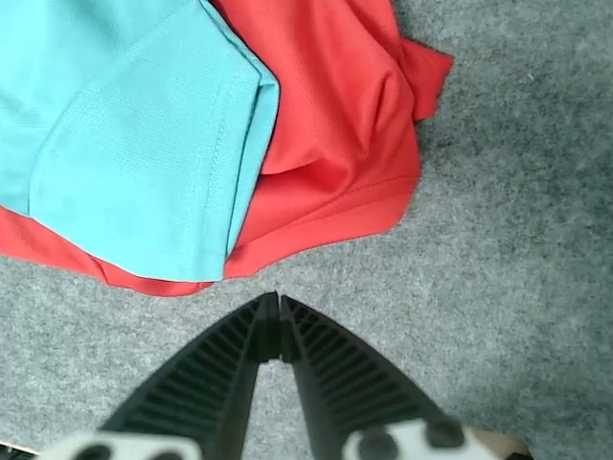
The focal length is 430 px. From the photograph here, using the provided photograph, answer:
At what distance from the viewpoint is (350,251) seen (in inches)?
9.41

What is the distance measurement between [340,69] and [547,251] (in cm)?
14.5

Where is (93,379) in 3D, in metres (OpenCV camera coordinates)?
(-0.132, 0.093, 0.272)

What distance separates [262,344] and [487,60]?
0.183 meters

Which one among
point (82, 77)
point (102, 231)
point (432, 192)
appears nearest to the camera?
point (82, 77)

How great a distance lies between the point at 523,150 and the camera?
0.221 m

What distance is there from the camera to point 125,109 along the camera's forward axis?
0.173 m

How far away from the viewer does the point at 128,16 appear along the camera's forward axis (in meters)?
0.171

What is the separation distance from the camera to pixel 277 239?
0.698 ft

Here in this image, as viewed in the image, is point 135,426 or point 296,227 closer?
point 135,426

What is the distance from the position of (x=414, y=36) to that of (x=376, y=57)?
0.057 metres

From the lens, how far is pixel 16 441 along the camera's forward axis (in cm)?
28.2

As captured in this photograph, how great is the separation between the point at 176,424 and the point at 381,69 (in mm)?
145

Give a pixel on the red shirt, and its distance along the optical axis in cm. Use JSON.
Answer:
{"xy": [335, 144], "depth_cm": 17.0}

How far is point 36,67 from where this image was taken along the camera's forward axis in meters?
0.175

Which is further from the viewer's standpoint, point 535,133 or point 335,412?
point 535,133

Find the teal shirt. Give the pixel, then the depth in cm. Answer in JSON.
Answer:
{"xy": [135, 133], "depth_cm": 17.6}

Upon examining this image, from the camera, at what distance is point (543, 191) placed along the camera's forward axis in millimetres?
223

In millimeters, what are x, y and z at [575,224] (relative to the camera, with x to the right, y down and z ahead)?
(139, -3, 224)
